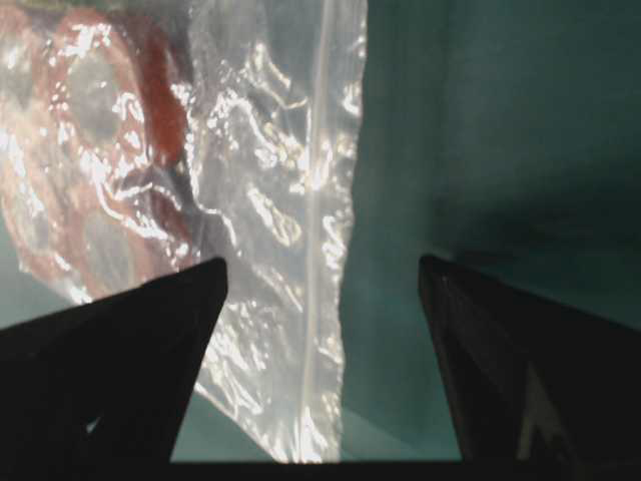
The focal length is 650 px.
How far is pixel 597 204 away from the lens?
133 mm

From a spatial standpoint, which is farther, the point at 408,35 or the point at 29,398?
the point at 408,35

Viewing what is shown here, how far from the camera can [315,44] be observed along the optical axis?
0.169 meters

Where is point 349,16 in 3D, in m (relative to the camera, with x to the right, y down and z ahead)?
(0.008, -0.057, 0.160)

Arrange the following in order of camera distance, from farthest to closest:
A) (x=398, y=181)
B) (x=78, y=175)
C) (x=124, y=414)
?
(x=78, y=175), (x=398, y=181), (x=124, y=414)

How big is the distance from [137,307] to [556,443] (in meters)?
0.071

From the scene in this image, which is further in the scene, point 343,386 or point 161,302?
point 343,386

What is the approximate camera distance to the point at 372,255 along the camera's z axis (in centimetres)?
17.7

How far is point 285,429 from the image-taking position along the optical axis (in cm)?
22.4

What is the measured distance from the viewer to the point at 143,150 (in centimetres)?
23.2

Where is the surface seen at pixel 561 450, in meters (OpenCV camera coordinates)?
(0.030, 0.025, 0.080)

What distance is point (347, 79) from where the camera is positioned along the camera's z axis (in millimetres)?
166

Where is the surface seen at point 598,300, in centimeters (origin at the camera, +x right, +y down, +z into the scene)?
(6.0, 1.1, 13.9)

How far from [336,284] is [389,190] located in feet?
0.116

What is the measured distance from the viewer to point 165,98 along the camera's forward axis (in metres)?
0.216

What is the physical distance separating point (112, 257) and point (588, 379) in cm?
22.0

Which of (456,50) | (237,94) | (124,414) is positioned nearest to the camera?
(124,414)

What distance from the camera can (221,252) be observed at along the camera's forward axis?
0.219m

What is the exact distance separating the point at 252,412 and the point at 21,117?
0.540 feet

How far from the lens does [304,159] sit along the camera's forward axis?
18.3 cm

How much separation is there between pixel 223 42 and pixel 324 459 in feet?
0.444

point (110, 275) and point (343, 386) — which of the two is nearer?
point (343, 386)
